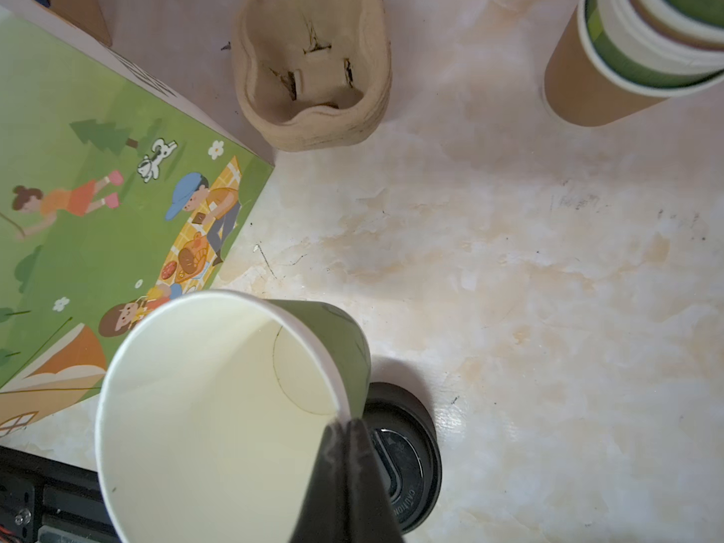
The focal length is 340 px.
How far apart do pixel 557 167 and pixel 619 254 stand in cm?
7.7

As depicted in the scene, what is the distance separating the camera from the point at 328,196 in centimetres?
29.5

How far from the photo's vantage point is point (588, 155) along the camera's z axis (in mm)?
263

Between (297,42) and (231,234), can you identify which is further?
(231,234)

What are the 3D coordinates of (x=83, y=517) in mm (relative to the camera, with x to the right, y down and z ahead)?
(-299, 245, 359)

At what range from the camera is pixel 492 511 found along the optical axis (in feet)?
0.965

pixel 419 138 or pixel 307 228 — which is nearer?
pixel 419 138

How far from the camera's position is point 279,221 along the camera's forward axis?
303mm

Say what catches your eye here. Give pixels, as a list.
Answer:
- lidless olive-green paper cup [212,419]

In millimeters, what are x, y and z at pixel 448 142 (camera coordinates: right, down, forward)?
(70, -102, 277)

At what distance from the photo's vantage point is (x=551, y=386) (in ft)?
0.918

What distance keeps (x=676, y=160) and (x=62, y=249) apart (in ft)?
1.321

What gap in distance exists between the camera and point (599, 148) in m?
0.261

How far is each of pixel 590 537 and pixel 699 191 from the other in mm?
259

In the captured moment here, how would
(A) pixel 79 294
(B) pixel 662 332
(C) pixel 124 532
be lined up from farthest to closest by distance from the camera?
(B) pixel 662 332 > (A) pixel 79 294 > (C) pixel 124 532

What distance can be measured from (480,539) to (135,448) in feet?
0.954

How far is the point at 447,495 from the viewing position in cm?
29.9

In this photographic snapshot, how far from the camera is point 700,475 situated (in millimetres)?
269
